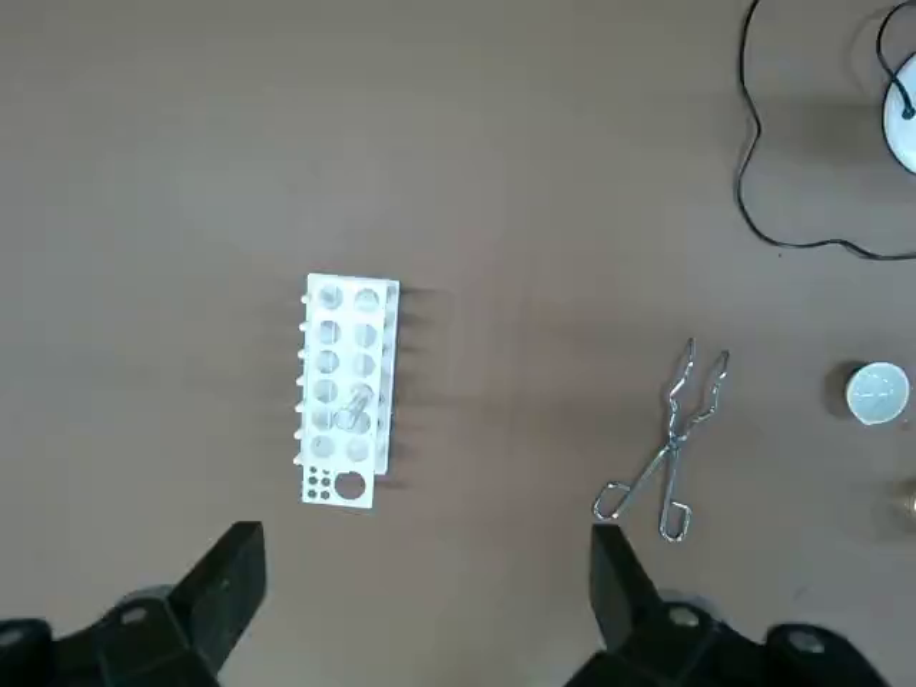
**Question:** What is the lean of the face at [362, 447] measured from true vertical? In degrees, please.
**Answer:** About 88 deg.

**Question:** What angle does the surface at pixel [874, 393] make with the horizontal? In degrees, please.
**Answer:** About 3 deg.

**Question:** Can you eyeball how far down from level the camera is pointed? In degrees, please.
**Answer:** About 82 deg.

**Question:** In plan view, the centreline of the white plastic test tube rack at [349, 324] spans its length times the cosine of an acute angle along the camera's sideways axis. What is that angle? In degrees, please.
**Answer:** About 85 deg.

